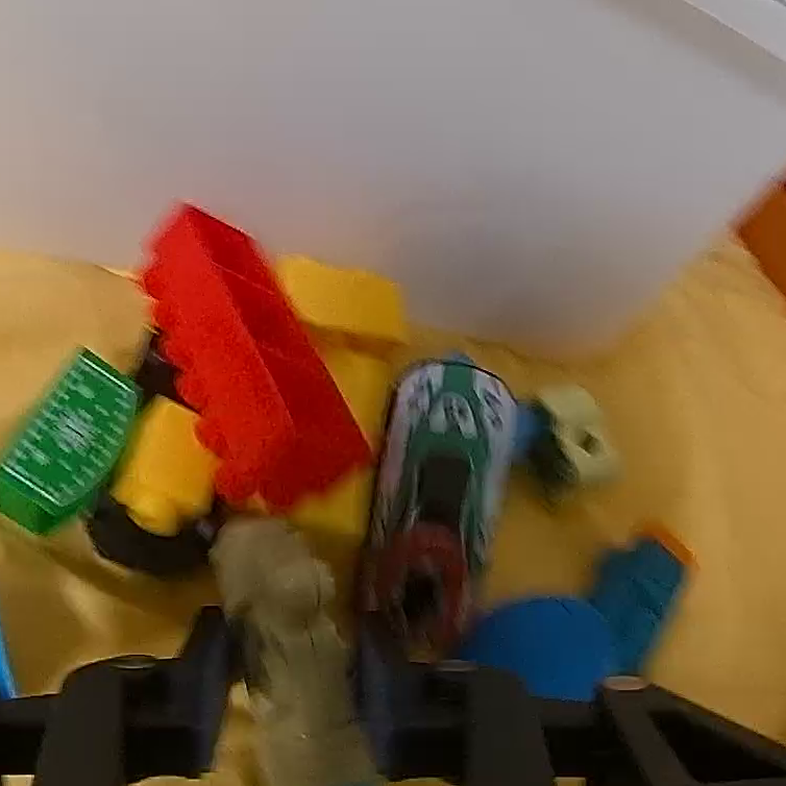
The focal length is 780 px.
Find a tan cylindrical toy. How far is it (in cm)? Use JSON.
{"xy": [284, 581], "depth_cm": 14.0}
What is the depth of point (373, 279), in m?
0.19
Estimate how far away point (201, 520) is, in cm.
16.0
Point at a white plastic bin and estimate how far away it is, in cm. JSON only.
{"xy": [294, 28], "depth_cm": 14.0}
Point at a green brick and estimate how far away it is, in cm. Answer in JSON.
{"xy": [65, 445], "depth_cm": 15.5}
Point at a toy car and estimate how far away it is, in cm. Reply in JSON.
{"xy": [440, 466], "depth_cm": 17.1}
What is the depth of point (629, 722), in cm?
8.4
